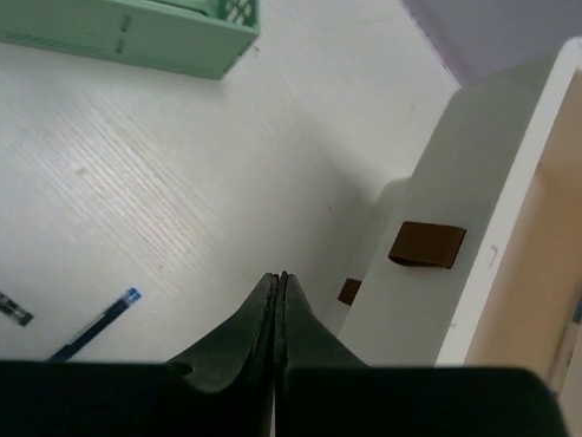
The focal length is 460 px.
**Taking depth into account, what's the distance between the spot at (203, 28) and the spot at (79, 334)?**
Approx. 226mm.

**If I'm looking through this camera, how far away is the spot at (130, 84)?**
Approx. 356mm.

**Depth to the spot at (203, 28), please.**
Approx. 302mm.

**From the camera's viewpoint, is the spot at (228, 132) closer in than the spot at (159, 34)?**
No.

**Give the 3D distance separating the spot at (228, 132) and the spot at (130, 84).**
Approx. 83mm.

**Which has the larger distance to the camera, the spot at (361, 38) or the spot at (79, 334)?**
The spot at (361, 38).

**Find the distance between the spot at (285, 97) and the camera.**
Approx. 412mm.

